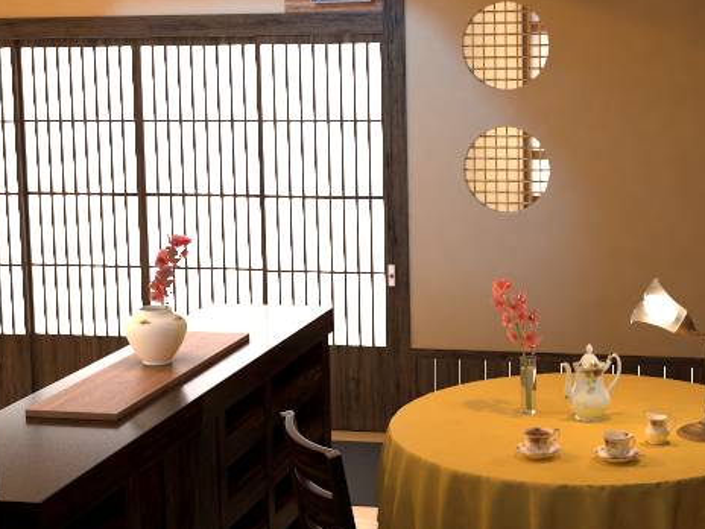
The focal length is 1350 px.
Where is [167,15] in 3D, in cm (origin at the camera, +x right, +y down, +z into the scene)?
(-92, -125, 681)

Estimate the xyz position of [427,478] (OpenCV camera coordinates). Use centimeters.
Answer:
(23, 65, 414)

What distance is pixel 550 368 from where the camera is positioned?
21.5ft

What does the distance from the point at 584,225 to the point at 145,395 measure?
3112 millimetres

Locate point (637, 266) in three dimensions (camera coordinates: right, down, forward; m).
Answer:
(1.36, 0.01, 6.36)

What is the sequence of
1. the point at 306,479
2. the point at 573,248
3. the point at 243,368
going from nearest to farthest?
1. the point at 306,479
2. the point at 243,368
3. the point at 573,248

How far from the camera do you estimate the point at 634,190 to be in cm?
631

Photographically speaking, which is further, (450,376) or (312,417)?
(450,376)

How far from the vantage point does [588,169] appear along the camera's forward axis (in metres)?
6.35

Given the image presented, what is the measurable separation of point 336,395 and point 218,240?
2411mm

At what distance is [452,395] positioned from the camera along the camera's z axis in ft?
15.9

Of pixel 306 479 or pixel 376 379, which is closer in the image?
pixel 306 479

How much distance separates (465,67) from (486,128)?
310mm

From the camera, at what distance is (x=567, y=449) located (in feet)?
13.8

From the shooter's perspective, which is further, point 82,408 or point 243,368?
point 243,368

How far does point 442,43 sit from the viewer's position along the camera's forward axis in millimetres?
6449

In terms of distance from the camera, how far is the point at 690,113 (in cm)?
617

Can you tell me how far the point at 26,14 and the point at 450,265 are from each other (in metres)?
2.54

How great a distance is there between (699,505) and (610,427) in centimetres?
56

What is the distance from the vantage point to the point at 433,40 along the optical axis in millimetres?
6457

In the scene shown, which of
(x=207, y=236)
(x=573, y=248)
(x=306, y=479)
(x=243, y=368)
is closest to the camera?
(x=306, y=479)

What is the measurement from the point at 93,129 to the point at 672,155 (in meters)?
4.54

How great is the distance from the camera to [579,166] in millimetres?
6360
